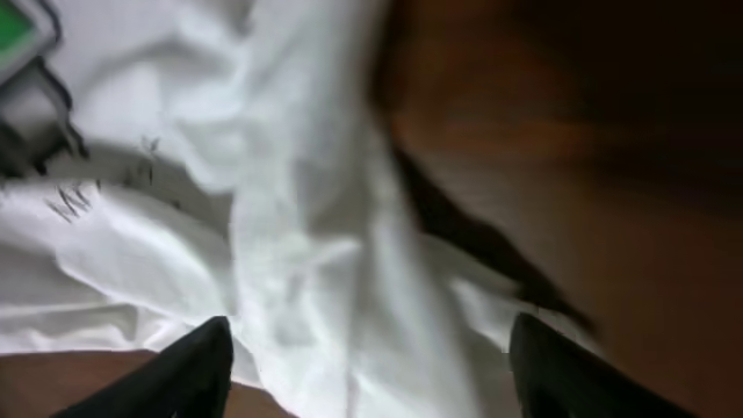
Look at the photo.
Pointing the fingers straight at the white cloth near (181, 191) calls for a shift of 0.093m left and 0.002m up.
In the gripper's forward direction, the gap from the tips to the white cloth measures 0.099m.
